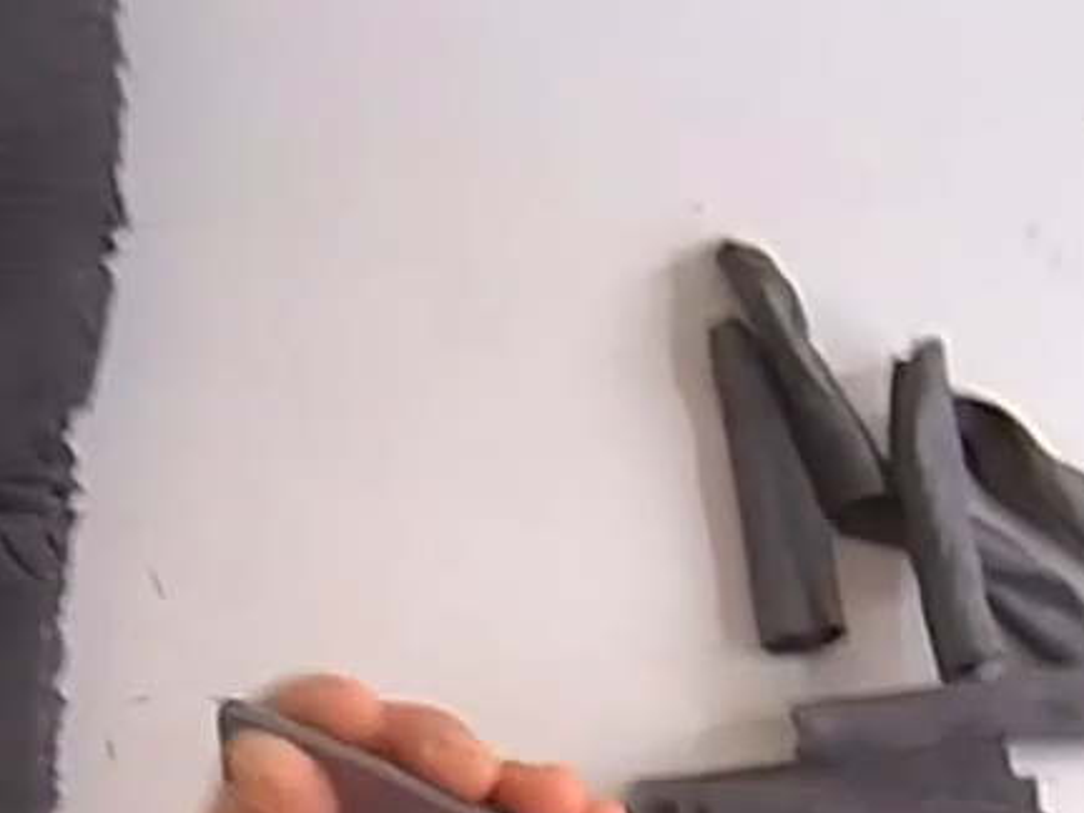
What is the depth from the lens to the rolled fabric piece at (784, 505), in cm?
70.0
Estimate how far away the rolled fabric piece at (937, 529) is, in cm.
68.2
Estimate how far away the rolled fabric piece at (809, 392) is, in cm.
70.6
